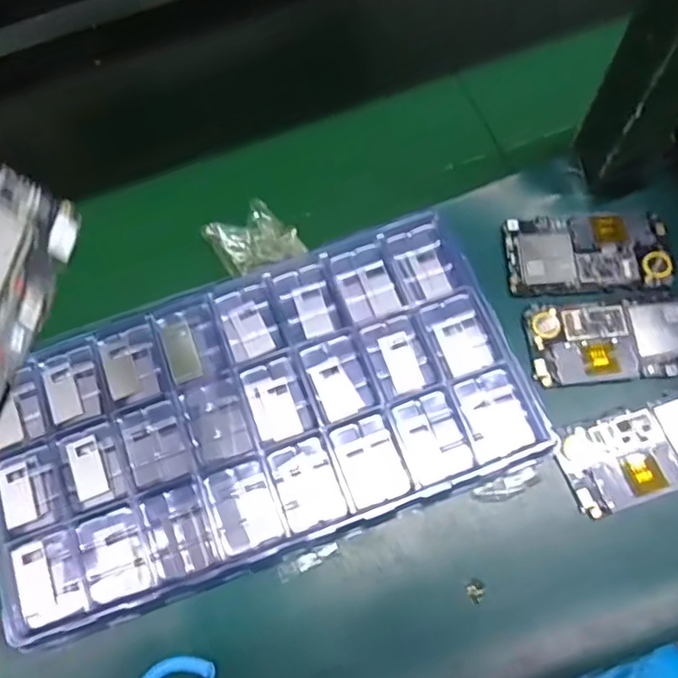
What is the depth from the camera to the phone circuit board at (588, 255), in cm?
44.8
